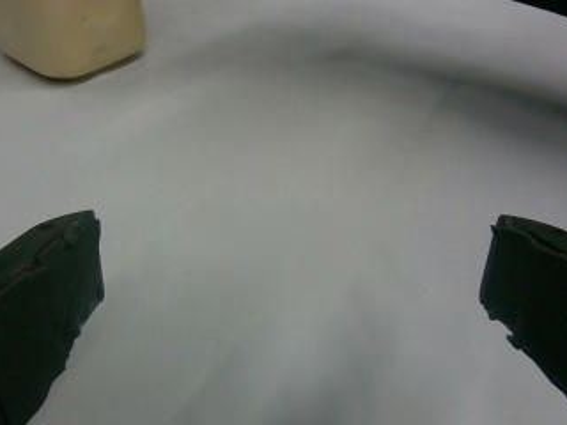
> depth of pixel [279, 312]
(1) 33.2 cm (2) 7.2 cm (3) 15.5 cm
(3)
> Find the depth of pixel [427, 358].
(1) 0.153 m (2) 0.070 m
(1)
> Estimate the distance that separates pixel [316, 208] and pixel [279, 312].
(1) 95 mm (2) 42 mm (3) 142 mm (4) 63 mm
(4)
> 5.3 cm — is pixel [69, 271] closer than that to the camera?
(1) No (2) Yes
(1)
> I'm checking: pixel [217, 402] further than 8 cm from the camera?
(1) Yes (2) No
(1)
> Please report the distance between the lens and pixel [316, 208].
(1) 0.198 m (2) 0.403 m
(1)
